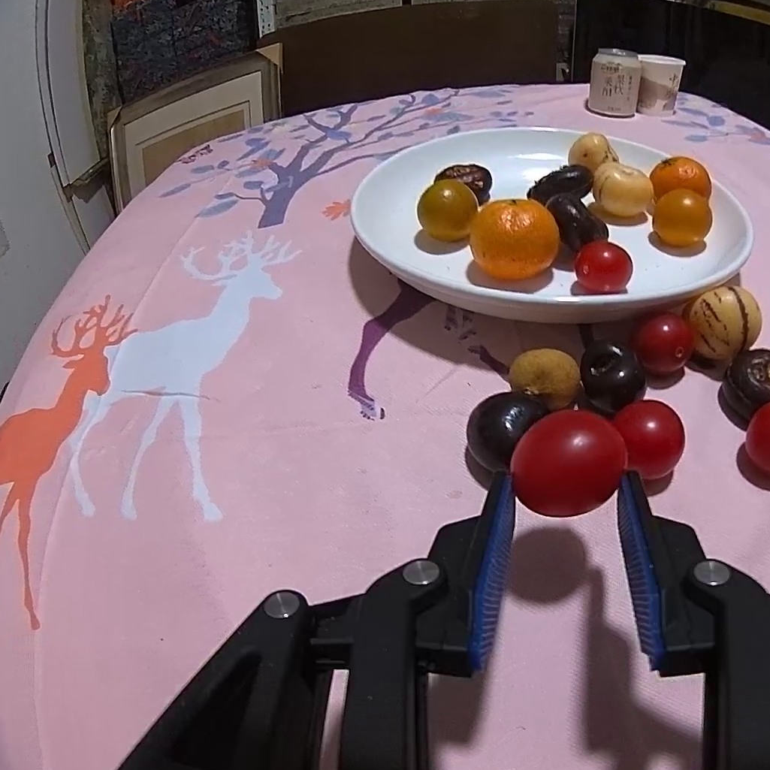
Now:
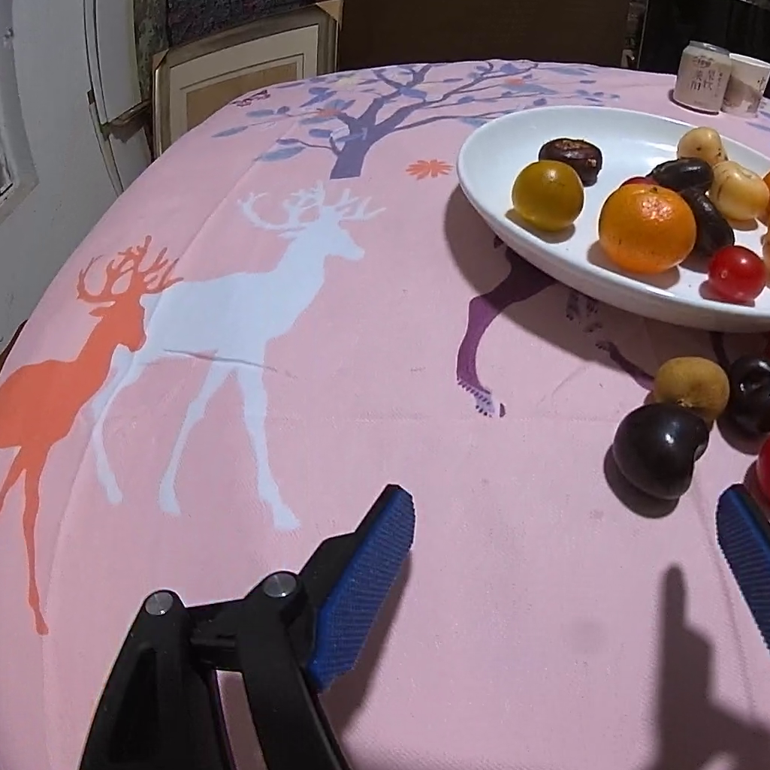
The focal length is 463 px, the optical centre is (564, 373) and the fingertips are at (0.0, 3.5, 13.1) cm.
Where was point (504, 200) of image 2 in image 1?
[405, 227]
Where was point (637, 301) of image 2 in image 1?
[502, 307]
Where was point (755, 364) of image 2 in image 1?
[605, 349]
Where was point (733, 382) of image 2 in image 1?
[583, 368]
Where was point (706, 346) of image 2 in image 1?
[573, 338]
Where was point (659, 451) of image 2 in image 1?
[499, 434]
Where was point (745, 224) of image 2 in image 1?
[631, 220]
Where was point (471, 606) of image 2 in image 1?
[345, 569]
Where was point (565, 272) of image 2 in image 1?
[437, 290]
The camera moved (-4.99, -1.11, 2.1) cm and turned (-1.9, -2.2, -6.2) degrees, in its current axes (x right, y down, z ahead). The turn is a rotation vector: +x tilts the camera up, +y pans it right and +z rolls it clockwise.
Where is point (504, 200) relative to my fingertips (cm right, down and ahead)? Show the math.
Match in image 1: (405, 227)
Lens distortion: too large to triangulate
Estimated depth ≈ 25.0 cm
Right of the camera ≈ -3.4 cm
Down from the camera ≈ -9.9 cm
Offset = (right, down, depth) − fingertips = (-3.4, -9.9, 25.0) − (0.0, 3.5, 13.1) = (-3.4, -13.4, 11.9) cm
Would closing now pinch that exact spot? no
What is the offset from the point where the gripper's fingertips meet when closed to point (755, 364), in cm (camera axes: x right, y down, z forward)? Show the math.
Match in image 1: (605, 349)
Lens distortion: too large to triangulate
Estimated depth ≈ 17.0 cm
Right of the camera ≈ 7.5 cm
Down from the camera ≈ -0.3 cm
Offset = (right, down, depth) − fingertips = (7.5, -0.3, 17.0) − (0.0, 3.5, 13.1) = (7.5, -3.8, 3.9) cm
Would closing now pinch that exact spot? no
